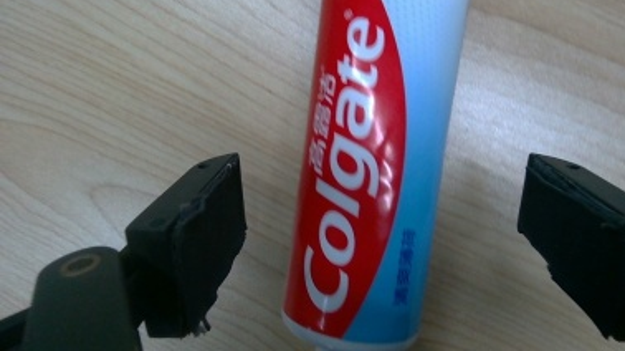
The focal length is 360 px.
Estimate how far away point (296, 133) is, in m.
0.121
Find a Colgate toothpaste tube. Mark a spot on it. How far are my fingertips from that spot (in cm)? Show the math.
Where the fingertips would meet: pixel (378, 172), depth: about 11.2 cm
Colgate toothpaste tube: pixel (372, 144), depth: about 8.7 cm
Forward = object depth - fingertip depth = 8.7 - 11.2 = -2.5 cm
Right of the fingertips: about -0.3 cm
Down from the fingertips: about -0.8 cm
Total distance = sqrt(forward^2 + right^2 + down^2) = sqrt((-2.5)^2 + (-0.3)^2 + (-0.8)^2) = 2.6 cm
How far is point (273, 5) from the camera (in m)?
0.122
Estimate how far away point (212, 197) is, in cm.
7.5
